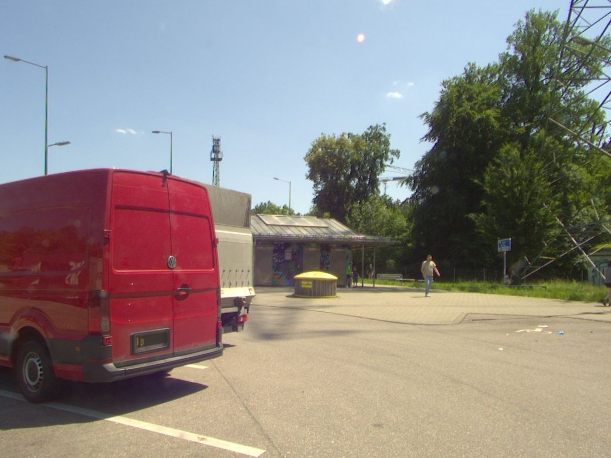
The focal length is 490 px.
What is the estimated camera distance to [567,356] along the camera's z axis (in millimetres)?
8573

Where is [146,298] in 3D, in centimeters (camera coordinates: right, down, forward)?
(-171, 71, 503)

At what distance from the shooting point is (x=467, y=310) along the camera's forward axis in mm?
17148

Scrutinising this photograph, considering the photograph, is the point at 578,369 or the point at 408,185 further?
the point at 408,185

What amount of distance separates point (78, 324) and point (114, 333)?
0.39 m

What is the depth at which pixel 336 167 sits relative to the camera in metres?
63.7

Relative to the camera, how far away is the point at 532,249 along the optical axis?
3328 cm

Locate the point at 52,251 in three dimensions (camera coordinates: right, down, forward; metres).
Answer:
(-2.79, 0.23, 5.08)

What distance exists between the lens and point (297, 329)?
1191 cm

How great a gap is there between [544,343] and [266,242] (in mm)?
18913

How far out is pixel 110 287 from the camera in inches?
184

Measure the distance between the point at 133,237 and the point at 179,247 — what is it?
2.12ft

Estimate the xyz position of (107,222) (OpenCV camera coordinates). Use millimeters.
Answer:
(-2010, -69, 4747)

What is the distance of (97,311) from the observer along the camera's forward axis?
15.2ft

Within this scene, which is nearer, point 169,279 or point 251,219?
point 169,279

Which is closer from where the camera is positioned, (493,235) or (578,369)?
(578,369)

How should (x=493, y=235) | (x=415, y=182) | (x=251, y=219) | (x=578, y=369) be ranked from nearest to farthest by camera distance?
(x=578, y=369)
(x=251, y=219)
(x=493, y=235)
(x=415, y=182)

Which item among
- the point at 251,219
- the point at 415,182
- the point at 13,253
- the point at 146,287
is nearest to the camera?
the point at 146,287

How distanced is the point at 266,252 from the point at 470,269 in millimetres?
29323

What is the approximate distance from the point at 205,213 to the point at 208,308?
1140 mm

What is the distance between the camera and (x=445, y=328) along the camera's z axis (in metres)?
12.3

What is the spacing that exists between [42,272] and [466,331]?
32.1ft

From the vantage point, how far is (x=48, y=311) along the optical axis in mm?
4919
